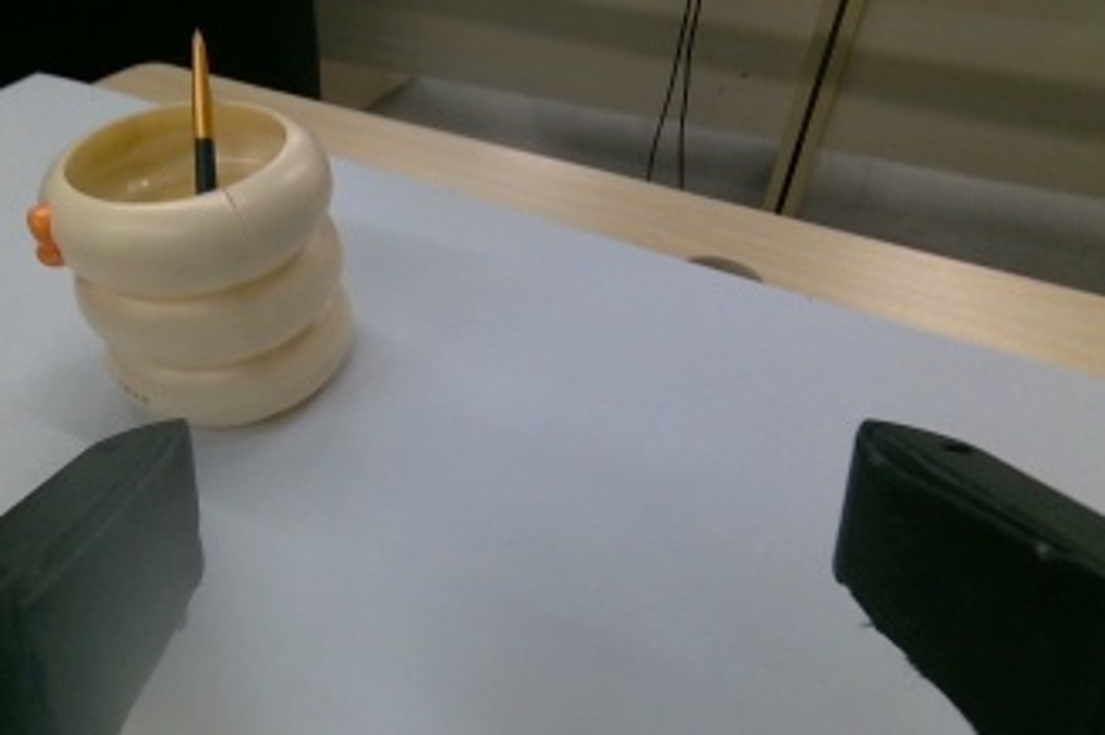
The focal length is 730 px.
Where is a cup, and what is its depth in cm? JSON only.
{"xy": [210, 295], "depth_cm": 24.8}
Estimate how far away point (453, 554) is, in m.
0.249
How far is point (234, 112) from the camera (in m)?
0.280
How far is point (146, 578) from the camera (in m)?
0.078
